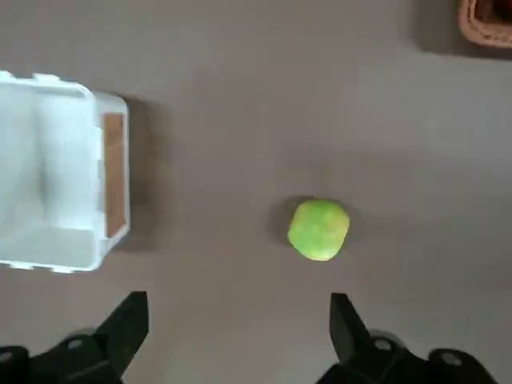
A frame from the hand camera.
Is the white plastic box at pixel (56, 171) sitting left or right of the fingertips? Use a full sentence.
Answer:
Relative to my fingers, the white plastic box at pixel (56, 171) is on my left.
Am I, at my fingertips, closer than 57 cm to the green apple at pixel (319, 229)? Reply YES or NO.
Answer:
YES
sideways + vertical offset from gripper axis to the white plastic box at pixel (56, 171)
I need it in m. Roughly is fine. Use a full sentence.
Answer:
The in-plane displacement from the gripper axis to the white plastic box at pixel (56, 171) amounts to 0.29 m left and 0.05 m up.
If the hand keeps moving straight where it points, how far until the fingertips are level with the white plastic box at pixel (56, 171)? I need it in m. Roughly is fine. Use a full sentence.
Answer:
The along-axis distance from the fingertips to the white plastic box at pixel (56, 171) works out to 0.30 m.
